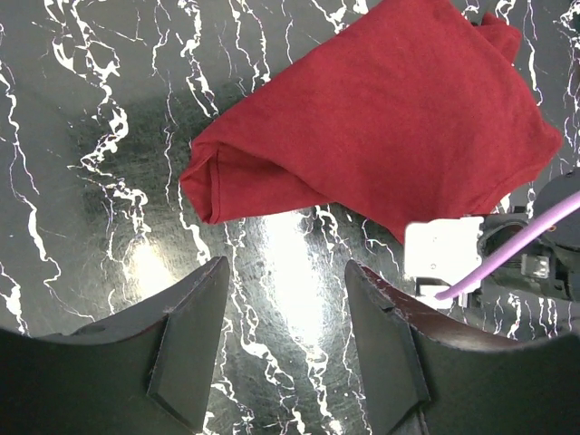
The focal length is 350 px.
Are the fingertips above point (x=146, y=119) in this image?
No.
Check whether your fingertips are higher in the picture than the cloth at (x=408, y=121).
No.
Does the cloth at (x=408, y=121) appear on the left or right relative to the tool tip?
Relative to my fingers, the cloth at (x=408, y=121) is on my right.
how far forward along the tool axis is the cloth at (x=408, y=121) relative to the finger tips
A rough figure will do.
The along-axis distance from the fingertips to the cloth at (x=408, y=121) works out to 26 cm.
